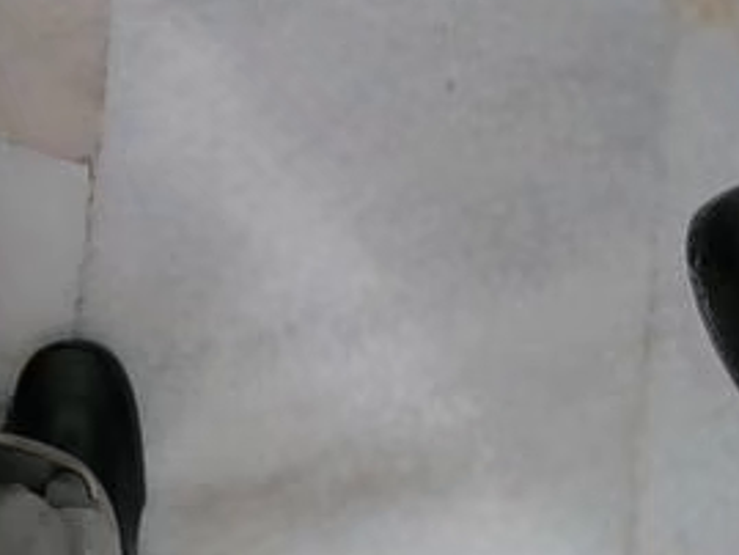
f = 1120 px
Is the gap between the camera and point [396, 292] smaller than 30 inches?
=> yes
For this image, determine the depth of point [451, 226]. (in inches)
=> 25.4 inches
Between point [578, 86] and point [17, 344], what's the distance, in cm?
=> 34.9 centimeters
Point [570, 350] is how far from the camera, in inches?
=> 26.2 inches
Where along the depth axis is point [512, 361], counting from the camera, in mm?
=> 658 millimeters
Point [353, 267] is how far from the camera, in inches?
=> 25.0 inches
